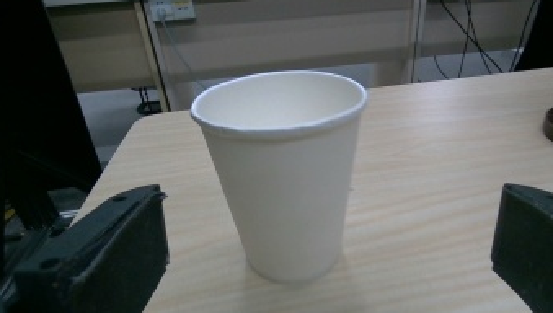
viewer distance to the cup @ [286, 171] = 5.4 in
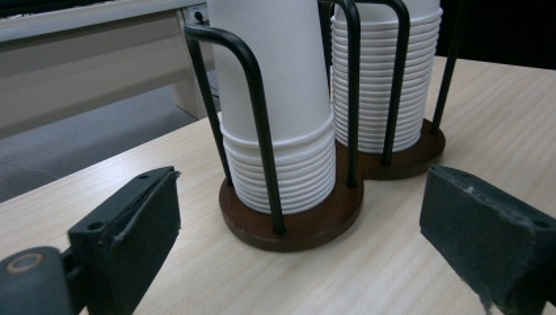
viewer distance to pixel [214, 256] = 7.1 in
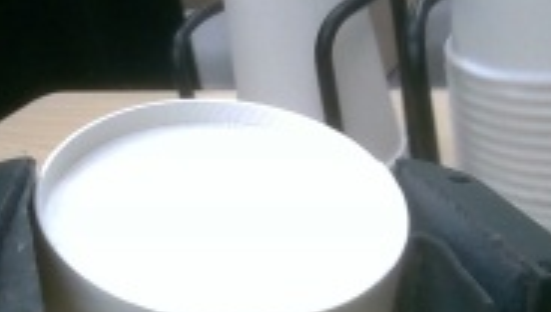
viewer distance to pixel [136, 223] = 3.4 in
